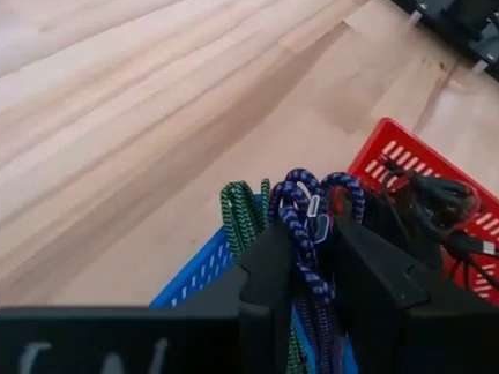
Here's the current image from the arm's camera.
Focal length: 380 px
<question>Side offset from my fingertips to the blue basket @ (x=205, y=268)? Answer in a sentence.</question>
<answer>Compared with the fingertips, the blue basket @ (x=205, y=268) sits off to the side by 47 millimeters left.</answer>
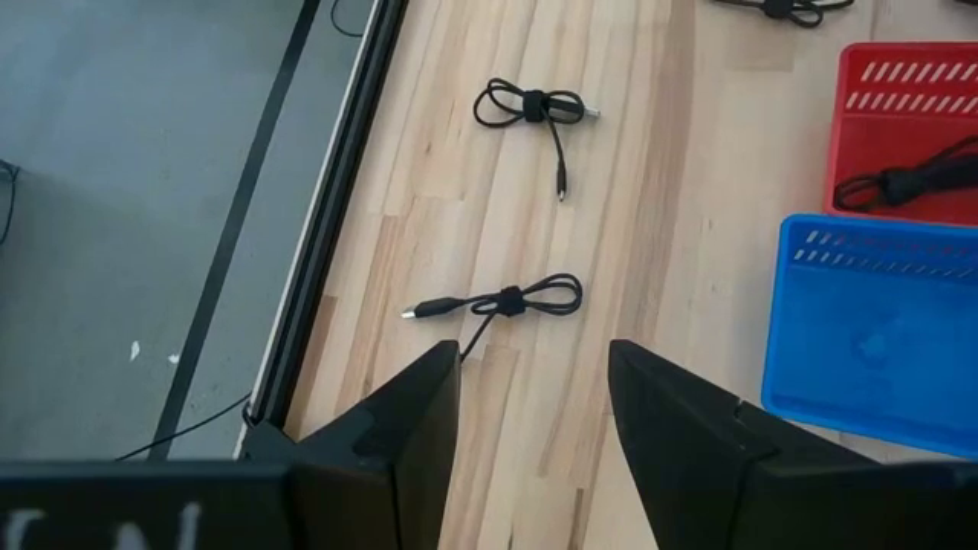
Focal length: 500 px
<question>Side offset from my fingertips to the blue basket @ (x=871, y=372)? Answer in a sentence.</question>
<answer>Compared with the fingertips, the blue basket @ (x=871, y=372) sits off to the side by 220 millimeters right.</answer>
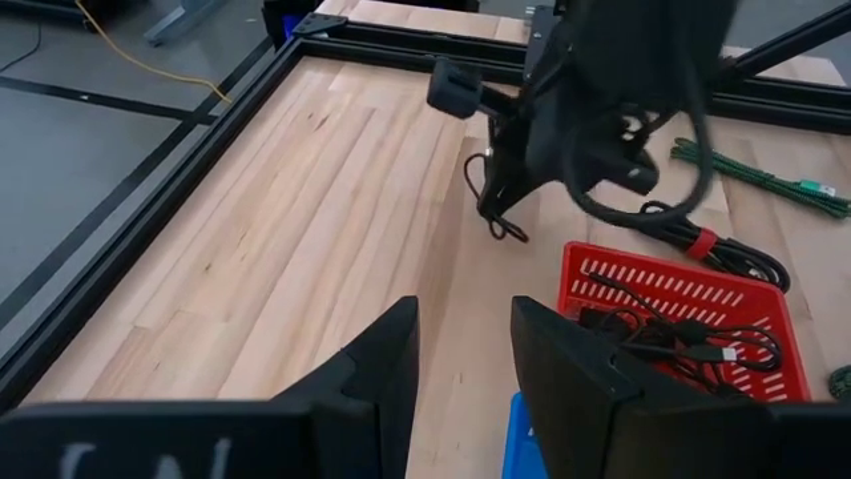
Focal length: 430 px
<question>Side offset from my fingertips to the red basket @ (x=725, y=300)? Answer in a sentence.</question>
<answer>Compared with the fingertips, the red basket @ (x=725, y=300) sits off to the side by 206 millimeters right.</answer>
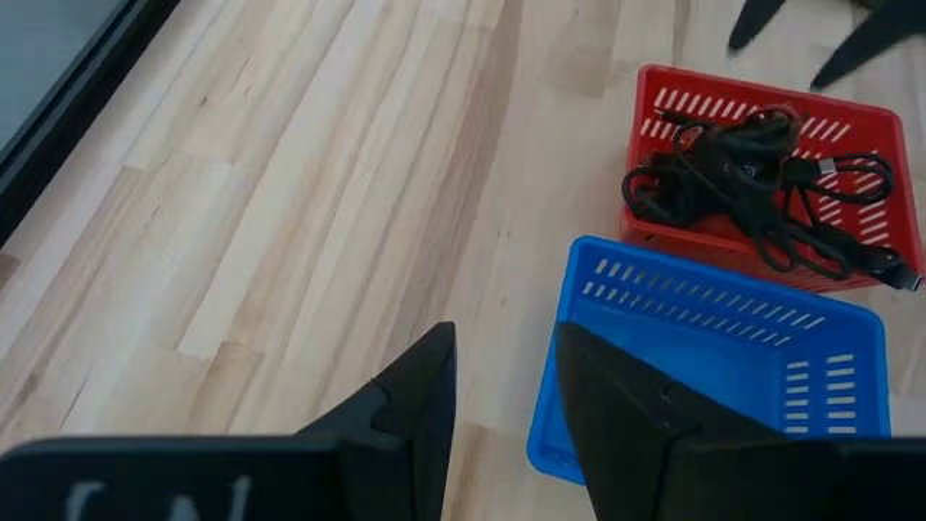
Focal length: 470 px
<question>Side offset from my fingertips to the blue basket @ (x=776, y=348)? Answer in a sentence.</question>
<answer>Compared with the fingertips, the blue basket @ (x=776, y=348) sits off to the side by 167 millimeters right.</answer>
